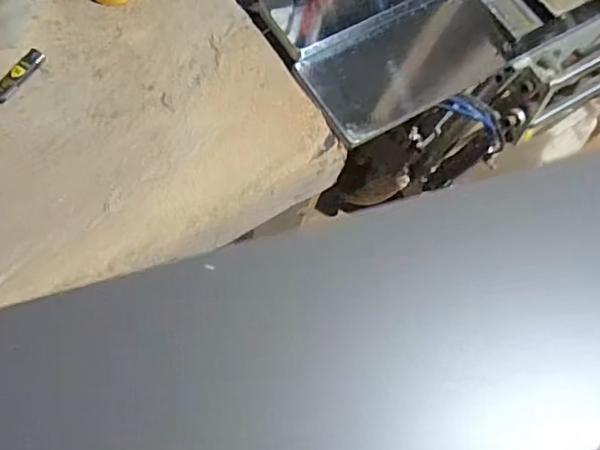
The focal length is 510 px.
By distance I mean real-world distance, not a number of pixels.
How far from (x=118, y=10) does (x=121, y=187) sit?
0.845ft

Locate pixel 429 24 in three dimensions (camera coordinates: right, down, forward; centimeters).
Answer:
(27.2, -43.6, 122.6)

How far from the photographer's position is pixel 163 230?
57.6 cm

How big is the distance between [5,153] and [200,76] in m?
0.26

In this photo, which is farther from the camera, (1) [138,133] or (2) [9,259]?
(1) [138,133]

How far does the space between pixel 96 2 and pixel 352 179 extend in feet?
2.95

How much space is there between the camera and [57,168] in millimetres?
576

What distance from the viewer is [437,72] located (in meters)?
1.29

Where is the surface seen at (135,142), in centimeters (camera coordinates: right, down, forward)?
(-20.1, -10.0, 60.5)

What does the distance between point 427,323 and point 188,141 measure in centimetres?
73.9

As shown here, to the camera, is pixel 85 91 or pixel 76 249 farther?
pixel 85 91

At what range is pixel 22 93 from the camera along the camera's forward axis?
604mm

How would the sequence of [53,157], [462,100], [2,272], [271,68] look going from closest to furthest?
[2,272] < [53,157] < [271,68] < [462,100]

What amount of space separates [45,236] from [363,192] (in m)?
1.03

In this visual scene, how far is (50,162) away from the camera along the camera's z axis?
57.7 cm

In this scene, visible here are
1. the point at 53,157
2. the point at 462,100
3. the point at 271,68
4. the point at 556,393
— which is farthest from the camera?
the point at 556,393

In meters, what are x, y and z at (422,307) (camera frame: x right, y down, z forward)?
(0.248, 0.175, 1.128)

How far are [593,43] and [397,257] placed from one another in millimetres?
487

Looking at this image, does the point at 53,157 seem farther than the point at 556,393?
No

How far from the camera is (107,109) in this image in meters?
0.61

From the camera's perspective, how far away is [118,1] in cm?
67.3

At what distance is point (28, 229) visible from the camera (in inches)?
21.45

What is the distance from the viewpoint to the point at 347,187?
1472 mm
